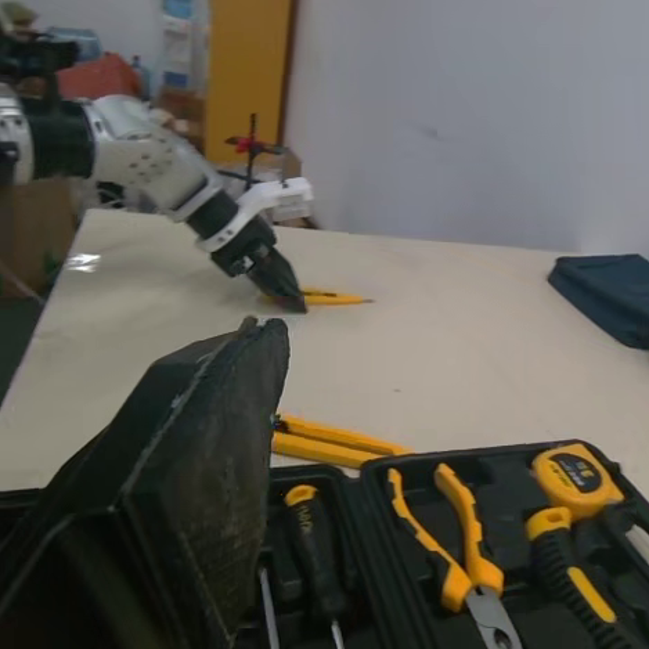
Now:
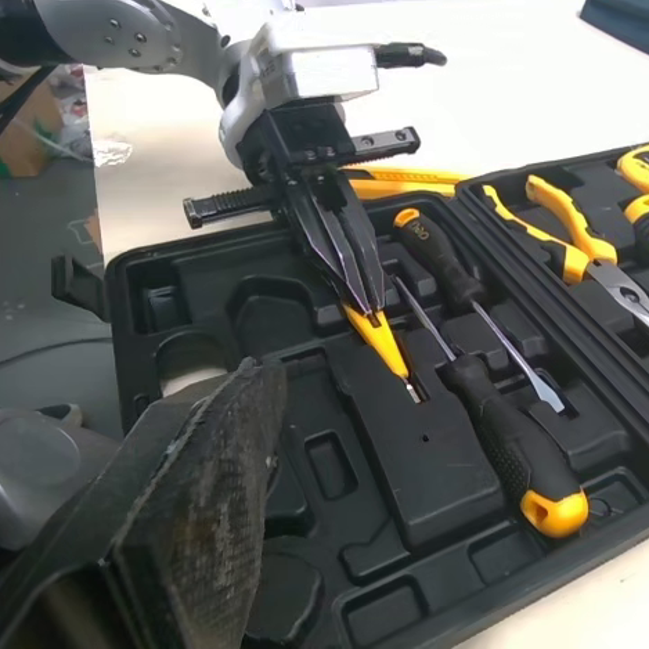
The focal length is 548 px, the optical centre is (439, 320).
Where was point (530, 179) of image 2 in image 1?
[440, 468]
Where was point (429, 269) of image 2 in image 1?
[301, 567]
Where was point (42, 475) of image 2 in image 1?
out of view
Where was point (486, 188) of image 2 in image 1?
[391, 473]
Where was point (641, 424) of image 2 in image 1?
out of view
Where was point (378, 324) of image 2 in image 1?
hidden
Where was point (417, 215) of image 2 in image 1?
[310, 496]
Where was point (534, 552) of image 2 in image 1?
out of view
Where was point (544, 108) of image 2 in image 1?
[487, 372]
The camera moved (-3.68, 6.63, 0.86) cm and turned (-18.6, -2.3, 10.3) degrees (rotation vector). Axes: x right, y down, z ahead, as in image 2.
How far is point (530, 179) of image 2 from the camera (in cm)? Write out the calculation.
Same point in image 1: (440, 468)
Lens distortion: small
With the camera's turn undone = (440, 468) rotated by (18.6, 2.3, -10.3) degrees = (472, 283)
Parallax in y = 283 − 179 = 104 px
Pixels from centre = 283 − 320 = -37 px
Depth = (focal length × move down − pixels from centre × move ahead) ÷ parallax = (548 × 6.63 − (-37) × 0.86) ÷ 104 = (3633.24 − (-31.82)) ÷ 104 = 3665.06 ÷ 104 = 35.2 cm
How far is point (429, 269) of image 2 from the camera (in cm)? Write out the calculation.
Same point in image 1: (301, 567)
Lens distortion: small
With the camera's turn undone = (301, 567) rotated by (18.6, 2.3, -10.3) degrees = (362, 390)
Parallax in y = 390 − 269 = 121 px
Pixels from centre = 390 − 320 = 70 px
Depth = (focal length × move down − pixels from centre × move ahead) ÷ parallax = (548 × 6.63 − 70 × 0.86) ÷ 121 = (3633.24 − 60.2) ÷ 121 = 3573.04 ÷ 121 = 29.5 cm
